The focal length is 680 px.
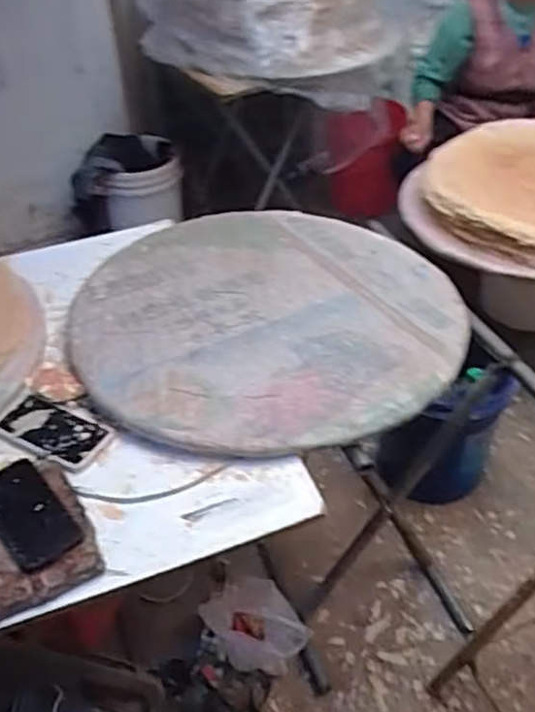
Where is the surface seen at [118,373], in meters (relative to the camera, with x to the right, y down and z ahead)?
(-0.224, 0.027, 1.031)

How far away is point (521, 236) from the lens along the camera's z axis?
5.447ft

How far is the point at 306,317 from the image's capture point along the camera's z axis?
3.698 ft

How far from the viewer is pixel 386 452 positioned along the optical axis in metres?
1.31

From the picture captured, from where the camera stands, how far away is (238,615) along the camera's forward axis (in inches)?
51.17

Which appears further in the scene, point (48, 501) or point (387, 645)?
point (387, 645)

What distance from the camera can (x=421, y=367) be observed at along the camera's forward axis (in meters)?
1.03

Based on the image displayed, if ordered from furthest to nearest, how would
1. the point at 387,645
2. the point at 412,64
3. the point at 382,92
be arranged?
1. the point at 382,92
2. the point at 412,64
3. the point at 387,645

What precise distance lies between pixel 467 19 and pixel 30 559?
1960mm

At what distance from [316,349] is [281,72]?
1232 millimetres

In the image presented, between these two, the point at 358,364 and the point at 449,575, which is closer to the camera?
the point at 358,364

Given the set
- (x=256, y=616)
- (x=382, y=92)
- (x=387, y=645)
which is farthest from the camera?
(x=382, y=92)

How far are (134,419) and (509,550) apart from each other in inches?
40.85

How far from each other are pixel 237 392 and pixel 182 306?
0.778 feet

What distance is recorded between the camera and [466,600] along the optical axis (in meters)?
1.50

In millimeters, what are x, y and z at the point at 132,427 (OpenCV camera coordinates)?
(-187, 98, 951)

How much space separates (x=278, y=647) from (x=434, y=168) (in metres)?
1.38

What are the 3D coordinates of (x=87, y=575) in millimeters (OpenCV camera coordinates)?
(-204, 249, 787)

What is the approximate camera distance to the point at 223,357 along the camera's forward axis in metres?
1.04

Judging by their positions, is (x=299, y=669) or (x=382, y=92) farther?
(x=382, y=92)

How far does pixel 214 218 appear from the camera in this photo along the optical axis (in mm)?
1415

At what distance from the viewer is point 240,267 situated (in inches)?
48.92

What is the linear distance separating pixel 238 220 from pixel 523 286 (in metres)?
0.86
